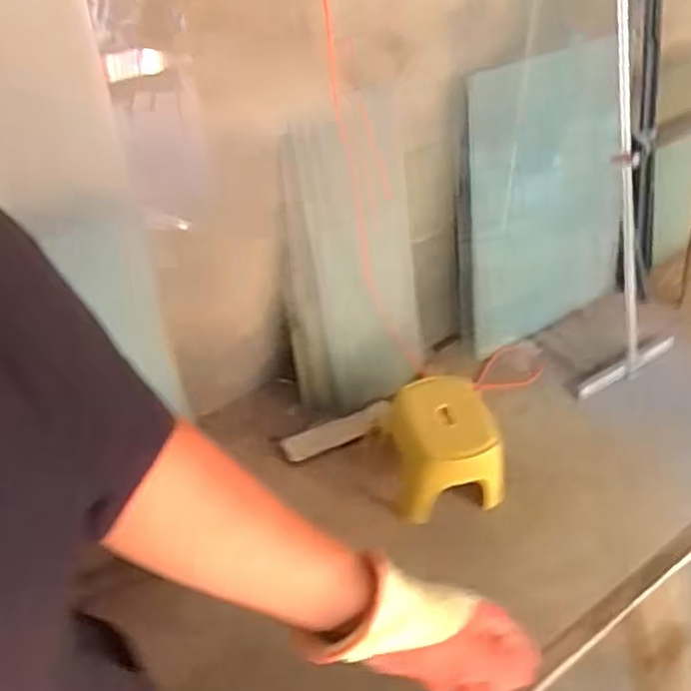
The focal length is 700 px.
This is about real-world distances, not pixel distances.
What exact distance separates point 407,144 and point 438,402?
0.713 meters

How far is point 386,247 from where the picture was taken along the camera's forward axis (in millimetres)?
2104

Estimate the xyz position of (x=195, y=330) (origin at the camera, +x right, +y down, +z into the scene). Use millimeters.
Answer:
(-421, -43, 1958)

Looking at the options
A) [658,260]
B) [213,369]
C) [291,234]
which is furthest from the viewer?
[658,260]

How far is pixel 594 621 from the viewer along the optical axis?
0.724 meters

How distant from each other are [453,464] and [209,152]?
970 mm

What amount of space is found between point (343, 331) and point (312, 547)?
1.577m

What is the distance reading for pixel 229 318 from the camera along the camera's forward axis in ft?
6.382

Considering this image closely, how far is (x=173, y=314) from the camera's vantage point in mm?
1925

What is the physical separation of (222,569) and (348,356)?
161.6 cm

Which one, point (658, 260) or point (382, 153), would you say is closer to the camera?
point (382, 153)

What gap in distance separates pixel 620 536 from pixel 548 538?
0.562ft

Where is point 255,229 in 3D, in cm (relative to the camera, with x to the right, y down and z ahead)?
(-23.6, -30.4, 182.5)

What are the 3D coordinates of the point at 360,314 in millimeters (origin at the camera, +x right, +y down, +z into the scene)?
(47, -95, 2110)

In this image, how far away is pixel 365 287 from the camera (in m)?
2.100

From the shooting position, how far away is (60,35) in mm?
1127

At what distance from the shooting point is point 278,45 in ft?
5.075

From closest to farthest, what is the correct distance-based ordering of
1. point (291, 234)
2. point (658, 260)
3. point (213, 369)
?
point (291, 234)
point (213, 369)
point (658, 260)

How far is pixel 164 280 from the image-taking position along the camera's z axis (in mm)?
1889

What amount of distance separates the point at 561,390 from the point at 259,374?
939 millimetres

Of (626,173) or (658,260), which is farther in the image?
(658,260)

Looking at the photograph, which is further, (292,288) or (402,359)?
(402,359)

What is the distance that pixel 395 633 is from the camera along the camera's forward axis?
0.518 m
